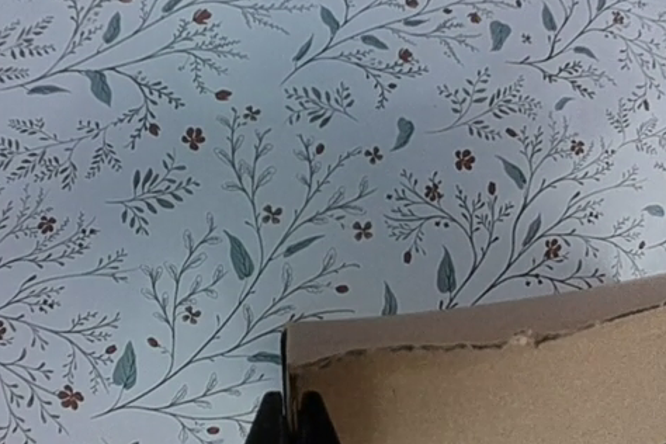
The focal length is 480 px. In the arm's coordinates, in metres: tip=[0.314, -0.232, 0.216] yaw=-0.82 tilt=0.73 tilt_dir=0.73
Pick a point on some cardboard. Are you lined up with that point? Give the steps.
Cardboard: at (471, 405)
Where the gripper would land if lowered vertically: (285, 345)
Gap right in the image ≈ 0.052 m
Gap up in the image ≈ -0.007 m
Image right, in the arm's axes = (cos(yaw), sin(yaw)) = (cos(-0.82), sin(-0.82)) = (0.682, -0.731)
Image up, in the arm's axes = (-sin(yaw), cos(yaw)) = (0.731, 0.682)
Move = gap right · image right + gap up · image up = 0.052 · (0.682, -0.731) + (-0.007) · (0.731, 0.682) = (0.030, -0.043) m
Target = tip + move = (0.314, -0.232) + (0.030, -0.043) = (0.344, -0.275) m
Distance to move = √(0.030² + (-0.043)²) = 0.052 m
Lined up (within 0.02 m)? 0.052 ≥ 0.02, so no
